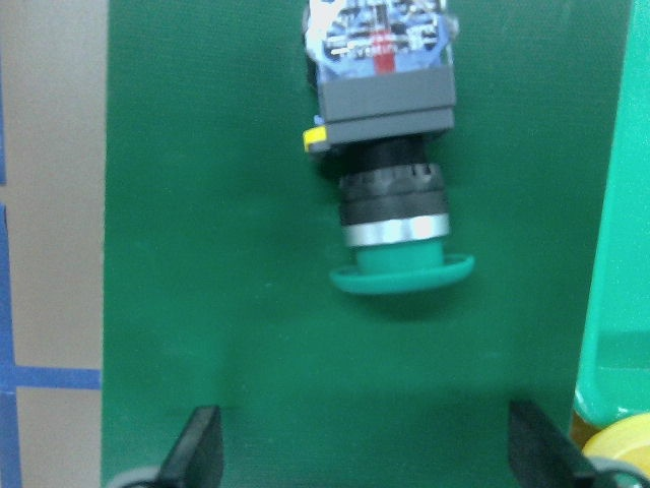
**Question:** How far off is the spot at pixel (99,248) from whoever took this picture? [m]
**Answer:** I'd say 0.214 m.

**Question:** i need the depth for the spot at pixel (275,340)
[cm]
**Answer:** Roughly 14.5 cm.

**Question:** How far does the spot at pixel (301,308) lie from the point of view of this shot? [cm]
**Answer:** Its depth is about 14.4 cm.

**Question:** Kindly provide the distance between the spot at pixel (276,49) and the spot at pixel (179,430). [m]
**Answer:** I get 0.119 m.

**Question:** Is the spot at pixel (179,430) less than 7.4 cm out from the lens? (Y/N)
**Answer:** N

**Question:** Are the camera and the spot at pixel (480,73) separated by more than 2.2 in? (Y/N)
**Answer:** Y

